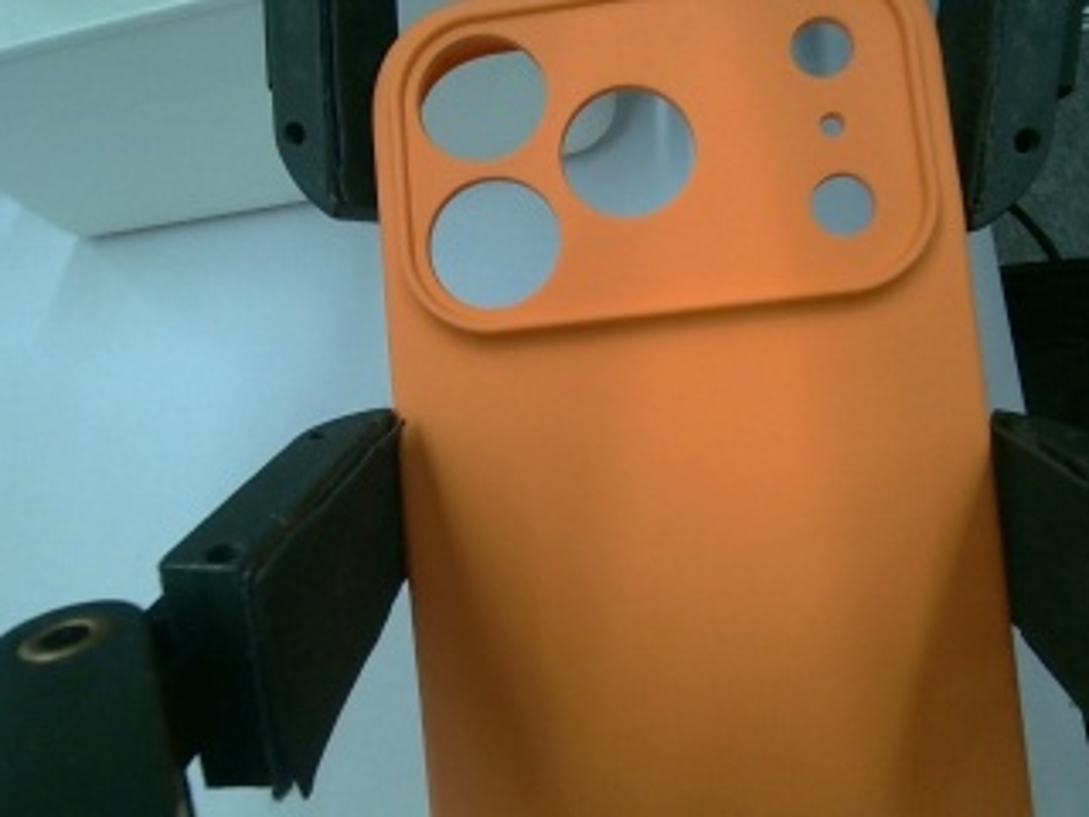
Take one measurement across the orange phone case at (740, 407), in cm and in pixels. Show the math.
Physical size: about 6.6 cm
Edge pixels: (405, 437), (981, 387)
Apparent size = sqrt((981 - 405)^2 + (437 - 387)^2) = 578 px
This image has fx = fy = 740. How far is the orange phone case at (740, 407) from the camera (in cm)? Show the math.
Depth = focal length * physical size / apparent size = 740 * 6.6 / 578 = 8.4 cm
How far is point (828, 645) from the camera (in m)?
0.082
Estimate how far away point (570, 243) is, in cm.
8.6
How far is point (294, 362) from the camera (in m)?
0.277
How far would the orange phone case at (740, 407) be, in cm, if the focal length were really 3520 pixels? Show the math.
Depth = focal length * physical size / apparent size = 3520 * 6.6 / 578 = 40.2 cm
